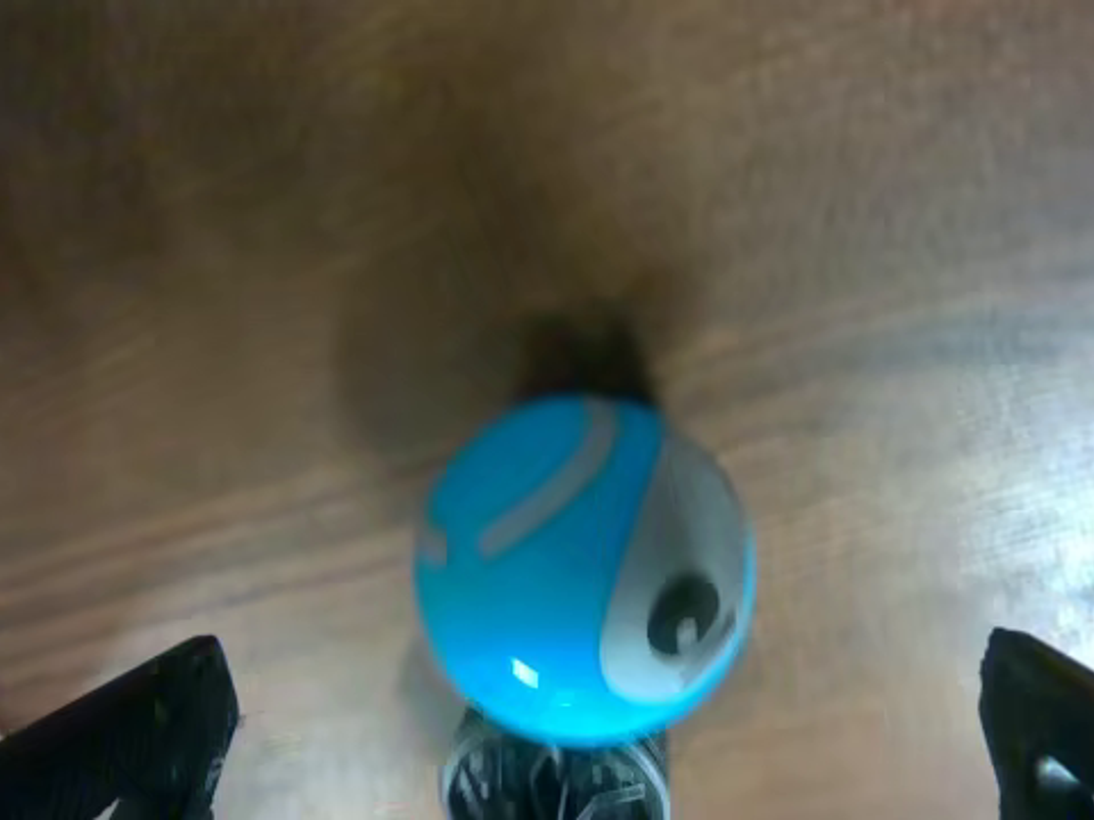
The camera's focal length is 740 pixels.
estimated width of the blue ball located at (584, 543) (inches) = 2.2
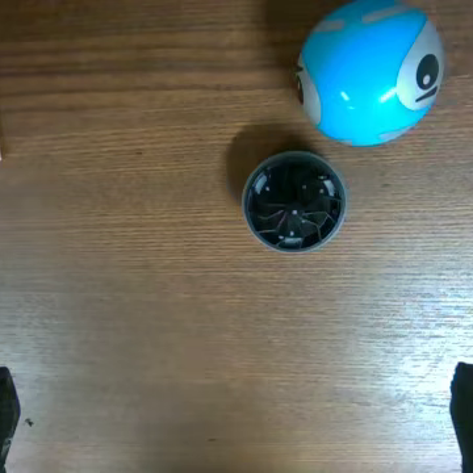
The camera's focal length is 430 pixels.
estimated width of the black disc located at (294, 192) (inches) = 2.0
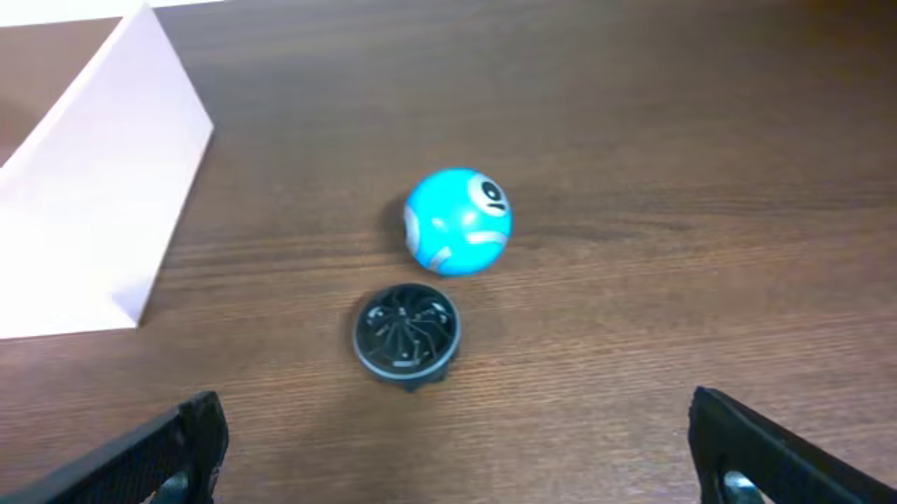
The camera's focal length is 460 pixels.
estimated width of the small dark round cap located at (407, 338) (inches) = 2.1
